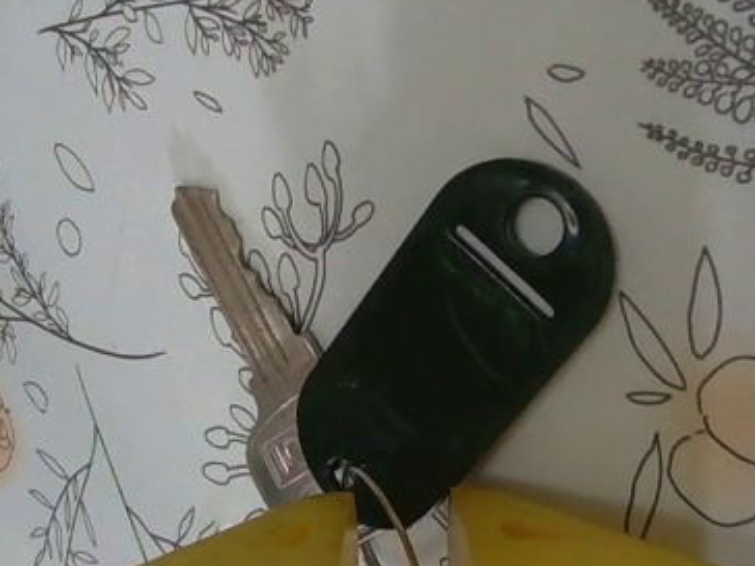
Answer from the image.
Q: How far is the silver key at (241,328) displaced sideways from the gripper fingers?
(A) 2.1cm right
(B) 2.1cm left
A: B
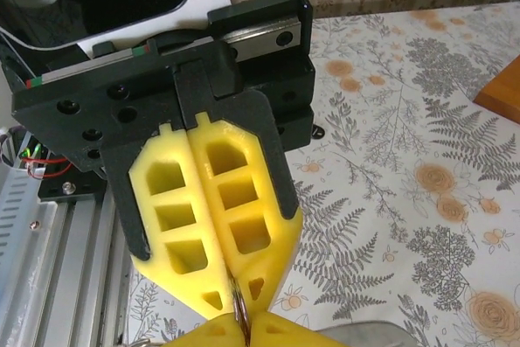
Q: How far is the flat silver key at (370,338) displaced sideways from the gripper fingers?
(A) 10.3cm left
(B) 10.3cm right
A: B
